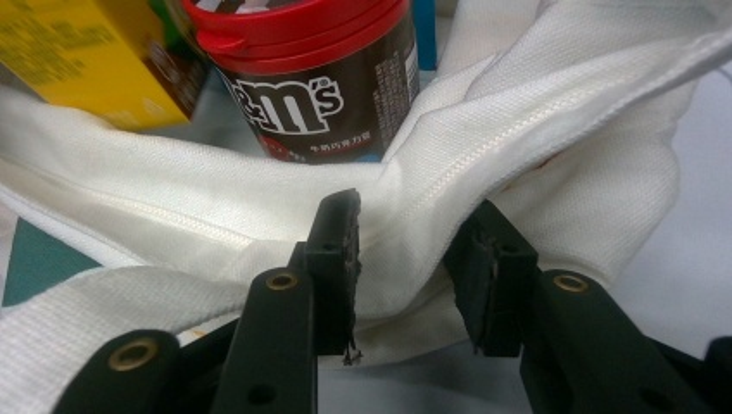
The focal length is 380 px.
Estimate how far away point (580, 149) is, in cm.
10.2
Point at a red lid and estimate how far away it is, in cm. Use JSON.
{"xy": [289, 38], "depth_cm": 8.8}
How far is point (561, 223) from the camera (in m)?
0.09
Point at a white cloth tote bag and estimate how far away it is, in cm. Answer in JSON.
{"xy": [537, 131], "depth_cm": 7.1}
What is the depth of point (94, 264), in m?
0.10
